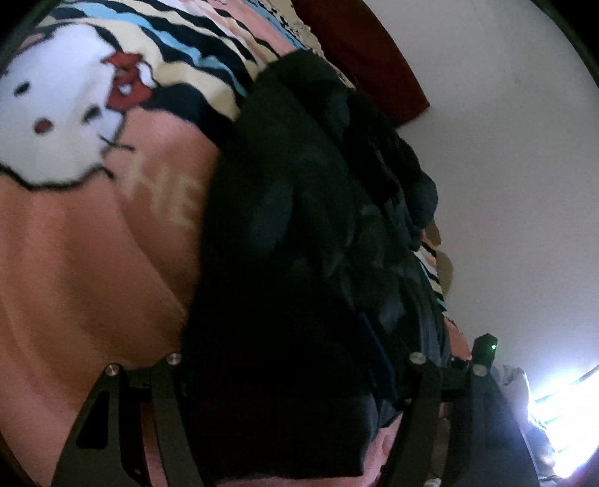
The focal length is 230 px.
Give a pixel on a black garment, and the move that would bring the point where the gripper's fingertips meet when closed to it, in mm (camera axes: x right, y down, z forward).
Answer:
[285, 262], offset (-6, -29, -16)

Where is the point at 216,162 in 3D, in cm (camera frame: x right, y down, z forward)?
(-4.5, -5.0, 11.7)

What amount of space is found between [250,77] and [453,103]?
203.8cm

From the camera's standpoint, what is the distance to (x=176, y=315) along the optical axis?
0.283ft

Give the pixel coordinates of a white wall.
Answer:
(505,150)

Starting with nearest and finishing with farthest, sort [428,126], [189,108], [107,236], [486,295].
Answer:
[107,236] < [189,108] < [486,295] < [428,126]

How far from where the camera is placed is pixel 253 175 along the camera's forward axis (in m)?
0.119

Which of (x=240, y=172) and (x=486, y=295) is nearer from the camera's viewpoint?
(x=240, y=172)

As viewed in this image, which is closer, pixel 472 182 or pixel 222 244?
pixel 222 244

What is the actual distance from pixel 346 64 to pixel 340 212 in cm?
165.1

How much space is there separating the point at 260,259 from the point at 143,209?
2.38 inches

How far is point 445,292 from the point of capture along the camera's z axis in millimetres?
944

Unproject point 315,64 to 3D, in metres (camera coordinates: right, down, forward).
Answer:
(0.026, -0.267, 0.248)

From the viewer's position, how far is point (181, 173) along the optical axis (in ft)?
0.336

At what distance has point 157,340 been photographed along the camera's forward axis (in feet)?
0.255

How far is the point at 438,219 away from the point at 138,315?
4.558 feet

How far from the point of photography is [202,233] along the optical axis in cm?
10.3

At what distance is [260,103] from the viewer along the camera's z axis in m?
0.155

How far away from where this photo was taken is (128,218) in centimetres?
8.0

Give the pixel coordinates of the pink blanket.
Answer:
[86, 262]
